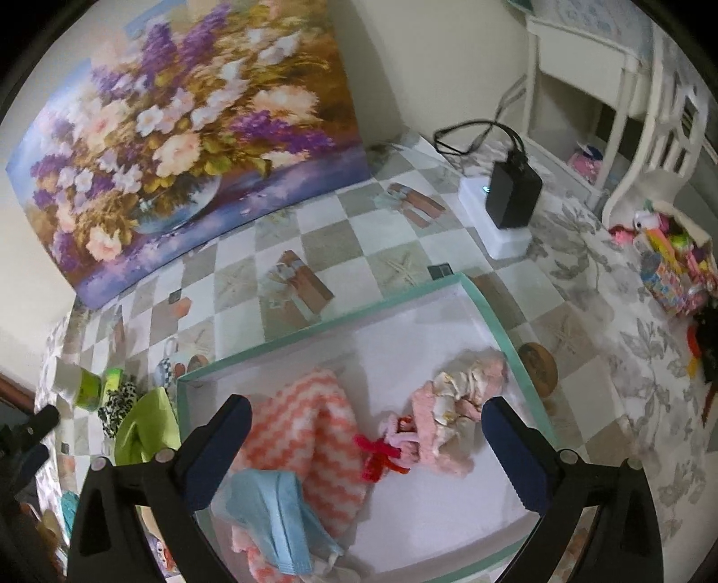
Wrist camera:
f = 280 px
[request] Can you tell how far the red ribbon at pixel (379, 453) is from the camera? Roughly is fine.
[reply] 18 cm
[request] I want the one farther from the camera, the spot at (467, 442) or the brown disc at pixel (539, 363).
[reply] the brown disc at pixel (539, 363)
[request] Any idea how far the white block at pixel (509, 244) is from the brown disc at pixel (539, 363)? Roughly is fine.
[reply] 13 cm
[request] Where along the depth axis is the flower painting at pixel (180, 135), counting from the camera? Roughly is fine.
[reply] 24 cm
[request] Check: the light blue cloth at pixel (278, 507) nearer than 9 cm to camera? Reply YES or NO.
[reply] NO
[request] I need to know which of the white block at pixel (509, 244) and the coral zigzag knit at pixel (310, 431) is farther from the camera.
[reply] the white block
